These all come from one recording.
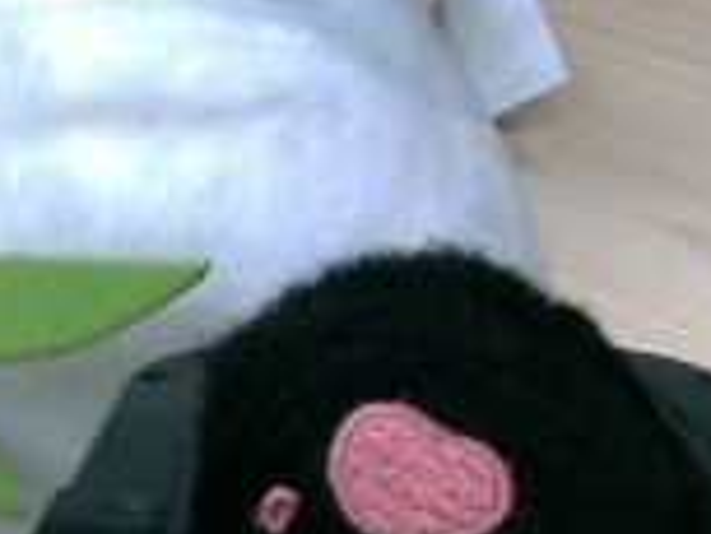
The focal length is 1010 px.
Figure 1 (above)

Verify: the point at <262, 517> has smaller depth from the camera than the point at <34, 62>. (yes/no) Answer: yes
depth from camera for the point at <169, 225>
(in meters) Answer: approx. 0.126 meters
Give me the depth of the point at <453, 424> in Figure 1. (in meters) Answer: approx. 0.082 meters
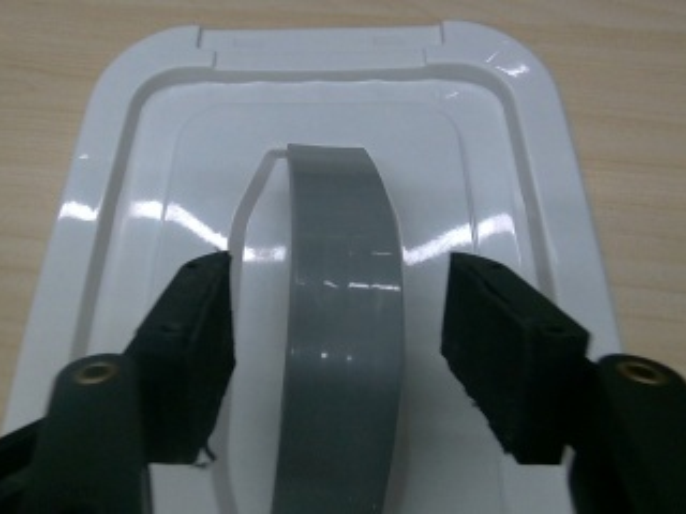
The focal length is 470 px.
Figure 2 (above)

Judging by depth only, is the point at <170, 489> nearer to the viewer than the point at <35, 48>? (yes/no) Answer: yes
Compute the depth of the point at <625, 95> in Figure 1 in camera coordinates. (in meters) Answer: approx. 0.244 meters
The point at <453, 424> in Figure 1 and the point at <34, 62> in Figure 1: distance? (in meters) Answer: approx. 0.076 meters
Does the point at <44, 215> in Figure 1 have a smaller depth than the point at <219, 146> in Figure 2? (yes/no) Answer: yes
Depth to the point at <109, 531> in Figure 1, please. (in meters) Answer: approx. 0.069 meters
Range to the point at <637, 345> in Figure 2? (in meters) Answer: approx. 0.146 meters
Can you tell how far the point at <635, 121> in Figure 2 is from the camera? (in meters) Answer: approx. 0.176 meters
